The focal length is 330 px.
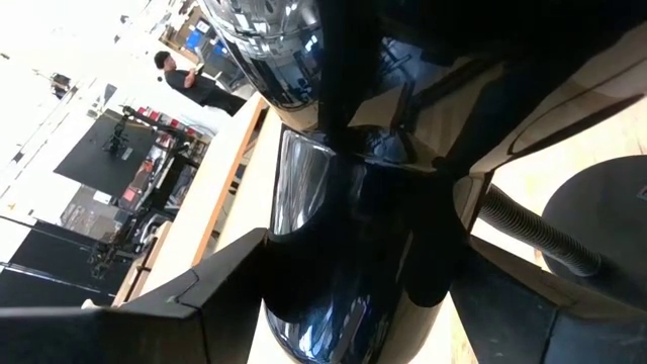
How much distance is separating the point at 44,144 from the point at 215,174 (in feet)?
9.219

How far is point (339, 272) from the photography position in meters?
0.080

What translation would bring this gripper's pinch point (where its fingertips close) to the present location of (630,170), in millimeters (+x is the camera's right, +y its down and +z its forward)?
(258, -32, 176)

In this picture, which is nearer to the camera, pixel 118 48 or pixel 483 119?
pixel 483 119

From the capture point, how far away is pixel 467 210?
0.264 feet

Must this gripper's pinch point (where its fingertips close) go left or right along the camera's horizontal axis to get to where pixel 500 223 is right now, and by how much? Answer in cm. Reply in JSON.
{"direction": "right", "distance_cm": 5.2}

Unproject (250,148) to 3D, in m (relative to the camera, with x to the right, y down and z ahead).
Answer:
(-0.346, -0.168, 1.491)

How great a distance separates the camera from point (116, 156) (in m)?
2.610

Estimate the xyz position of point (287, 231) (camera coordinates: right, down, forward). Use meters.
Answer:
(-0.010, 0.012, 0.085)

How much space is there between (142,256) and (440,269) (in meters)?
2.584

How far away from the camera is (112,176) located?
8.402ft

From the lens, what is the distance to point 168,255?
1563mm

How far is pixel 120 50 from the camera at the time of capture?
375.5 cm

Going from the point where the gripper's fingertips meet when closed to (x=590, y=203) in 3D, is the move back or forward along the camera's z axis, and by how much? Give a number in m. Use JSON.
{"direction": "forward", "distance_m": 0.180}

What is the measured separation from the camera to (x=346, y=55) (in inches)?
2.30

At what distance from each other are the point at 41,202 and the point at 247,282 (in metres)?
3.925

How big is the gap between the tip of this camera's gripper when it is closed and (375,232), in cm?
3.5

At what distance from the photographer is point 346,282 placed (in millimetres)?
80

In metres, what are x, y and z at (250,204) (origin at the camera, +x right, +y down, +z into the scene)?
(-0.258, 0.067, 1.109)

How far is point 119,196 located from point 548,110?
2.996m

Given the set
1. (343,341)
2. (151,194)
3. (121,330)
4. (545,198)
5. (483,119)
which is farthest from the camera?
(151,194)

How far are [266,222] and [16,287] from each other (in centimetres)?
243.2

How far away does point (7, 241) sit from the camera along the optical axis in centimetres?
242.6

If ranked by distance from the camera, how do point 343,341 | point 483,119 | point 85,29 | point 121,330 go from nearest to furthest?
point 121,330 → point 483,119 → point 343,341 → point 85,29

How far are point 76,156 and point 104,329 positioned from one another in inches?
121.24

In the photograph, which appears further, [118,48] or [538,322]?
[118,48]

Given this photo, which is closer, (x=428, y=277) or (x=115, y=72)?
(x=428, y=277)
